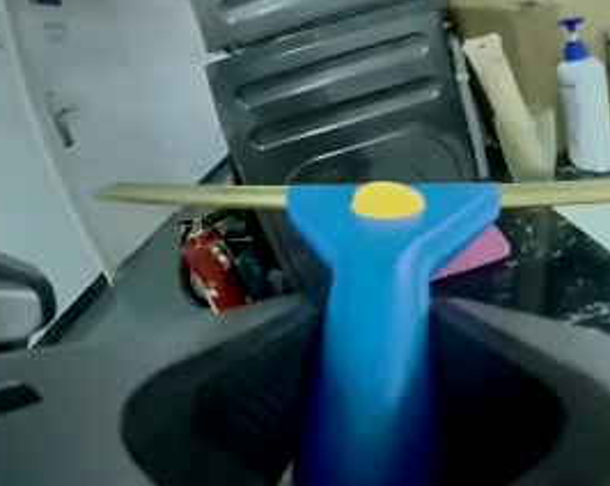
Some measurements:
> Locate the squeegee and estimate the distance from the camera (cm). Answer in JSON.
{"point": [365, 230], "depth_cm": 11.6}
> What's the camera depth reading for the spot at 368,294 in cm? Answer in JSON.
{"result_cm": 10.3}
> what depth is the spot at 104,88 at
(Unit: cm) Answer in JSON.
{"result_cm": 219.9}
